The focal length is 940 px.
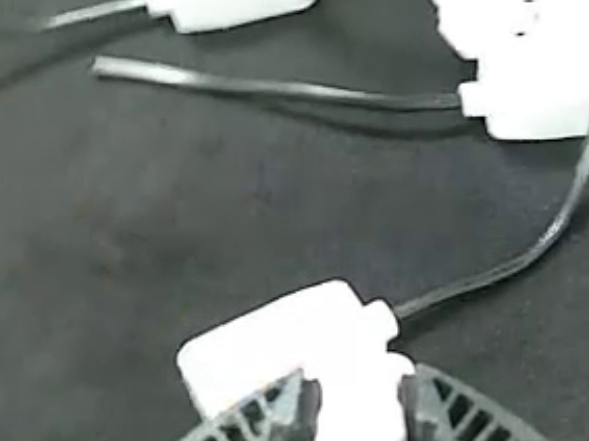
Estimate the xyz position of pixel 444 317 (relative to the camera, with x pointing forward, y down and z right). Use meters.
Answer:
(0.259, 0.027, 0.041)

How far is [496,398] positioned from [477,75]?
109 millimetres

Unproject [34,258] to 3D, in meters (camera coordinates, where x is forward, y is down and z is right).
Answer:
(0.287, 0.011, -0.075)

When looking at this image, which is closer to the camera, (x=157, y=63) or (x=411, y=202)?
(x=411, y=202)

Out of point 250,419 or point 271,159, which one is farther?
point 271,159

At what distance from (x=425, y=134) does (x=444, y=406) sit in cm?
18.4

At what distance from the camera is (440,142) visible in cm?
28.9

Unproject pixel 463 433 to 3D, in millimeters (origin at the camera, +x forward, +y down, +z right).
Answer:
(111, 25, 20)

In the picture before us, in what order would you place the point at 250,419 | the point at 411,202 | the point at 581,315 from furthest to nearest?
the point at 411,202
the point at 581,315
the point at 250,419

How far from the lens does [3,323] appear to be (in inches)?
10.89

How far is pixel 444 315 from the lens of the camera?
25.9cm

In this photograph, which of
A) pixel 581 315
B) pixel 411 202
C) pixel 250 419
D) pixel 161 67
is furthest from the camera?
pixel 161 67

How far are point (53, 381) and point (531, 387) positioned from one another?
12.9cm

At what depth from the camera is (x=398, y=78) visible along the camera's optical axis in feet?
1.00

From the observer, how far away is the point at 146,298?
0.902 ft

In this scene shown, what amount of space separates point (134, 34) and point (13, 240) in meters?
0.08

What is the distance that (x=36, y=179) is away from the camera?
0.30 m

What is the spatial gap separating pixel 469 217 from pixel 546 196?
2.4cm

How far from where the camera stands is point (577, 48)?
282 millimetres

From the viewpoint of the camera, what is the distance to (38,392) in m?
0.26

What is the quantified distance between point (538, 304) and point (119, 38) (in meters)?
0.17

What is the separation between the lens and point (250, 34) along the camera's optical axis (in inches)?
12.73

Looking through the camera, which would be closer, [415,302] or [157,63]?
[415,302]
